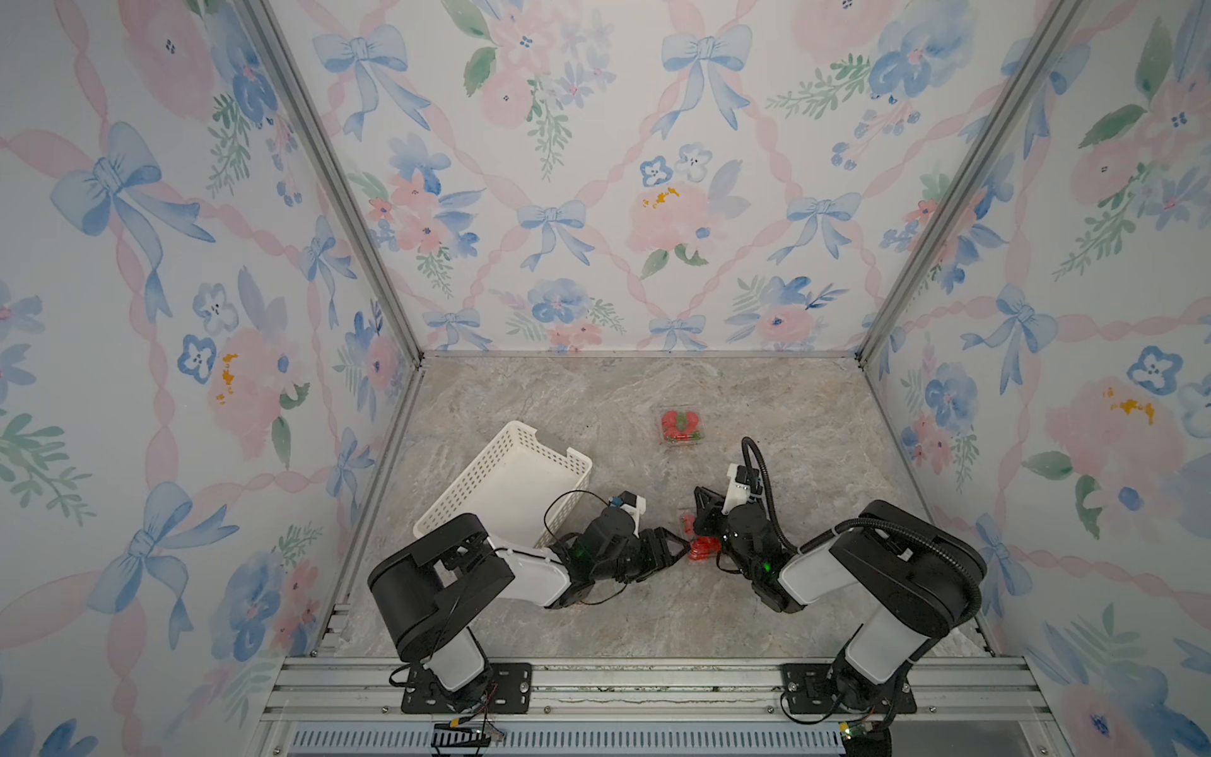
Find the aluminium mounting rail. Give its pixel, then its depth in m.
(593, 710), 0.748 m
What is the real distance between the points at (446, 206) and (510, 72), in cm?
28.6
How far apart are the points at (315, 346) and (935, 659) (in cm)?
121.0
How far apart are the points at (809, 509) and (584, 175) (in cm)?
80.6
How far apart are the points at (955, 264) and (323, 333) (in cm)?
124.7
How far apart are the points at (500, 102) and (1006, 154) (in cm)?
89.5
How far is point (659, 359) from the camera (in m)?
1.232
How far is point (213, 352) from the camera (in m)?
0.623
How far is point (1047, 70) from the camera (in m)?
0.745
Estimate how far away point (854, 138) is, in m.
0.863
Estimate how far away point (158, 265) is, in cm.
54.3
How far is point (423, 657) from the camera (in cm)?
46.6
